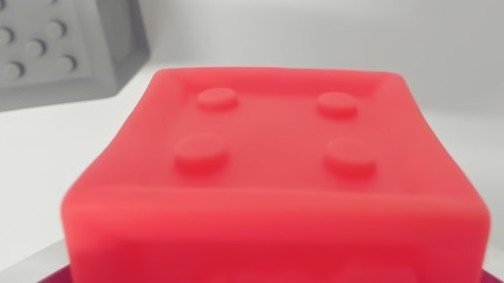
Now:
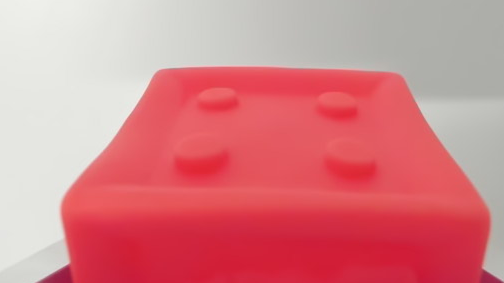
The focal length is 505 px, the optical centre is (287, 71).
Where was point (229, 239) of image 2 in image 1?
moved
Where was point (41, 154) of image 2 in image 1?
hidden
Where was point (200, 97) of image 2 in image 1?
moved
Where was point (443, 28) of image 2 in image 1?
out of view
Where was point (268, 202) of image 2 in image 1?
moved
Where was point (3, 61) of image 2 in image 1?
hidden
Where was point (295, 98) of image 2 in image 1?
moved
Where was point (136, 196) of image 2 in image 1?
on the gripper
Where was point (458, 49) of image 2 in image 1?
out of view
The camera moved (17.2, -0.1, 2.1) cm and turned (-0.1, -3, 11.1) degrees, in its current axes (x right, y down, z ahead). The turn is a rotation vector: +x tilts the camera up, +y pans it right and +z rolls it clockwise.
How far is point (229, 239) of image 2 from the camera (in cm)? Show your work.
Match in image 1: it moved, so can't triangulate
Estimated depth ≈ 6.8 cm
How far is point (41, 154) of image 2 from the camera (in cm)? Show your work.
Match in image 1: hidden, so can't triangulate
Estimated depth ≈ 23.2 cm
